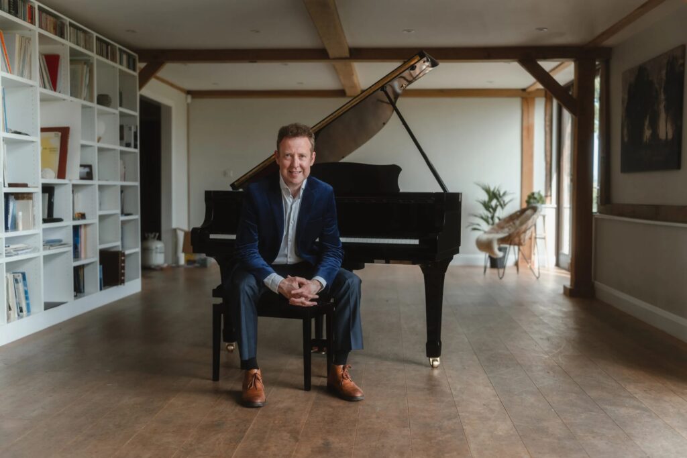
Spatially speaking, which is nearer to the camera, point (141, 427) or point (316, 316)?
point (141, 427)

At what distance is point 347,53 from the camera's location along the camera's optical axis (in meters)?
6.40

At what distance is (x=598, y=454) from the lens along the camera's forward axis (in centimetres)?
238

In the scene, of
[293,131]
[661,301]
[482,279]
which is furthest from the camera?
[482,279]

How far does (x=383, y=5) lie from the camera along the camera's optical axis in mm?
4941

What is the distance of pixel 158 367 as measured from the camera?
11.7ft

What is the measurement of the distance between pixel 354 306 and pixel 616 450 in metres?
1.25

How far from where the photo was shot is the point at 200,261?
28.4 feet

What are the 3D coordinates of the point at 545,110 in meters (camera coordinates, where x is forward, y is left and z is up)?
(8.98, -2.72, 1.60)

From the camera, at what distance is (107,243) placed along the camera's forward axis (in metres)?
5.80

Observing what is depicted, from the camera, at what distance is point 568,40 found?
5.93m

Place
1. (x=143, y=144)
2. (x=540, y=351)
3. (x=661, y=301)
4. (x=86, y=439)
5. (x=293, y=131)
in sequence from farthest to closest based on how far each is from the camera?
(x=143, y=144)
(x=661, y=301)
(x=540, y=351)
(x=293, y=131)
(x=86, y=439)

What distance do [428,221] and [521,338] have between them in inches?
54.5

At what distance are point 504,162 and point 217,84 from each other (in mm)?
4032

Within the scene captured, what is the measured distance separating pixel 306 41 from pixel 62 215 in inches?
105

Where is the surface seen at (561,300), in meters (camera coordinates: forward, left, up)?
(6.00, -1.96, -0.64)

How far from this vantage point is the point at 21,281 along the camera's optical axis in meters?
4.47

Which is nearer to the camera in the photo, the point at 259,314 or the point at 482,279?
the point at 259,314

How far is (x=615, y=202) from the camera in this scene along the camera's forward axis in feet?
19.6

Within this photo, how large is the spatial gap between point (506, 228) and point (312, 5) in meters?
4.44

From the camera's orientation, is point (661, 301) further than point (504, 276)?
No

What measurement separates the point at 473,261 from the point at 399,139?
1.99 m

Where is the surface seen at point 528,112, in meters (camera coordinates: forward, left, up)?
(9.09, -2.51, 1.58)
